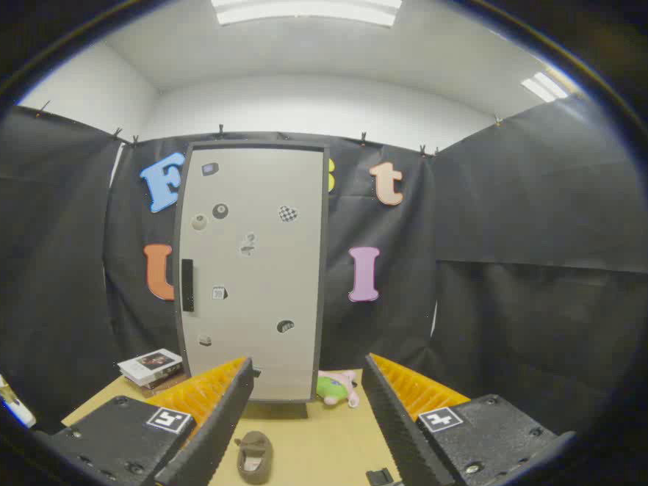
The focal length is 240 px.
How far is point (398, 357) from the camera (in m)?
1.216
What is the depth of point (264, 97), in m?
1.041
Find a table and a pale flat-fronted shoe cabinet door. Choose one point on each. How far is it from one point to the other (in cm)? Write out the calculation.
Table: pixel (324, 448), depth ≈ 49.9 cm
Pale flat-fronted shoe cabinet door: pixel (250, 271), depth ≈ 55.1 cm
Difference across the image ≈ 59.4 cm
Depth difference = 55.1 - 49.9 = 5.2 cm
Total distance = sqrt(difference across the image^2 + depth difference^2) = sqrt(59.4^2 + 5.2^2) = 59.6 cm
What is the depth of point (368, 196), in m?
1.134
